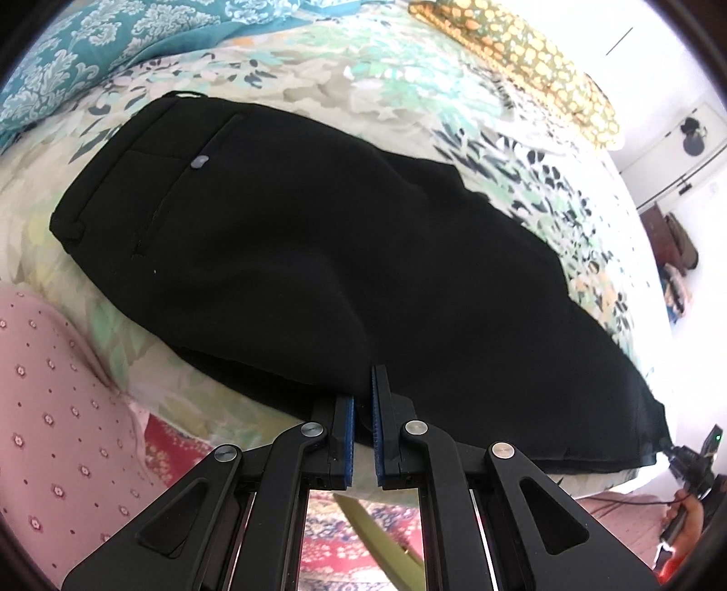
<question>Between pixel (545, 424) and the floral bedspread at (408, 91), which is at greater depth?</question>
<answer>the floral bedspread at (408, 91)</answer>
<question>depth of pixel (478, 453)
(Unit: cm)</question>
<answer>6.6 cm</answer>
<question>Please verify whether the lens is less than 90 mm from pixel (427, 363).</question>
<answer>no</answer>
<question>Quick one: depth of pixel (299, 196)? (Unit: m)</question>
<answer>0.156 m</answer>
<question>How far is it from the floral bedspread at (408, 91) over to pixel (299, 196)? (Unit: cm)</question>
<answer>35.2 cm</answer>
